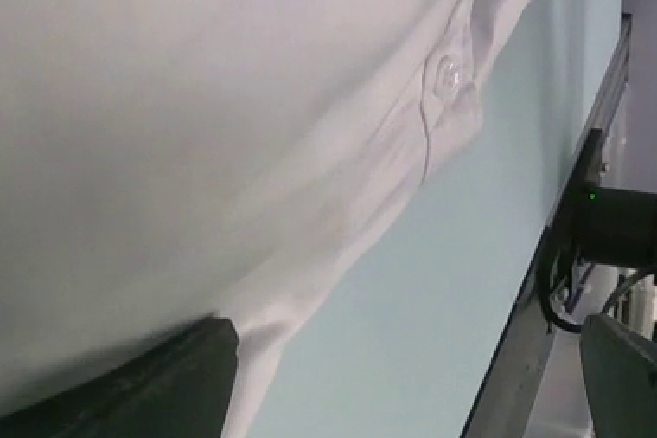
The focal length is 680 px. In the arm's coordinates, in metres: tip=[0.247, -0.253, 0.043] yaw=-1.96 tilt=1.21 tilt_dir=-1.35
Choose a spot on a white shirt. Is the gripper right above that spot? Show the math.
White shirt: pixel (161, 68)
Where the gripper would land: (275, 295)
Offset right in the picture: about -0.034 m
Offset up in the picture: about 0.055 m
Picture right, in the arm's axes = (cos(yaw), sin(yaw)) = (cos(-1.96), sin(-1.96)) = (-0.379, -0.925)
Picture up, in the arm's axes = (-sin(yaw), cos(yaw)) = (0.925, -0.379)
Move = offset right * picture right + offset up * picture up = -0.034 * (-0.379, -0.925) + 0.055 * (0.925, -0.379) = (0.064, 0.011) m
Goal = tip + move = (0.247, -0.253) + (0.064, 0.011) = (0.311, -0.242) m
Length of the move = sqrt(0.064^2 + 0.011^2) = 0.065 m
Lined up (within 0.02 m)? 0.065 >= 0.02, so no
